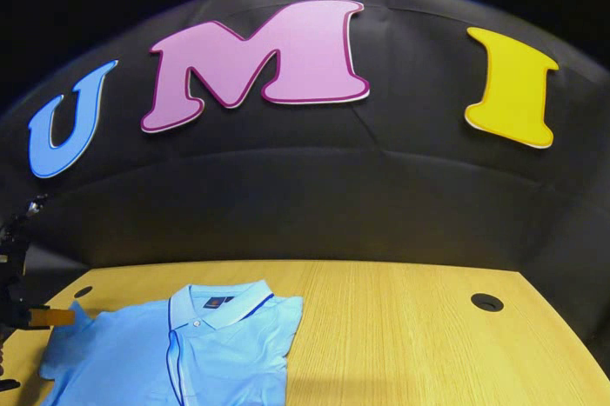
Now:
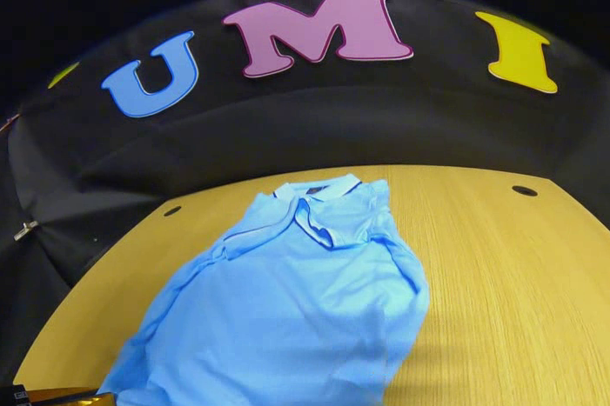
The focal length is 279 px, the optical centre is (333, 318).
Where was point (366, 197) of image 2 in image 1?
[266, 330]
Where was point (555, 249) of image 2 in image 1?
out of view
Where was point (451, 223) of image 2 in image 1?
[369, 387]
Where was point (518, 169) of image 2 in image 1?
[480, 261]
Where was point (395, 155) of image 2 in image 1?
[327, 246]
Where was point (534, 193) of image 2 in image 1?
[498, 304]
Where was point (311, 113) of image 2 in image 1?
[226, 188]
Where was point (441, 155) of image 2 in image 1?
[386, 247]
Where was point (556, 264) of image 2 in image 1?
out of view
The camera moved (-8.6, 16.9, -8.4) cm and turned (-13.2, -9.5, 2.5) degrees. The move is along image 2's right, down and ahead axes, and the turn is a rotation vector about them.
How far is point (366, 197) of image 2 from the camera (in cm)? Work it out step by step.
In image 1: (266, 330)
Lens distortion: too large to triangulate
Estimated depth ≈ 43.8 cm
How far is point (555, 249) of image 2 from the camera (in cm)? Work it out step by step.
In image 1: out of view, so can't triangulate
Estimated depth ≈ 28.9 cm
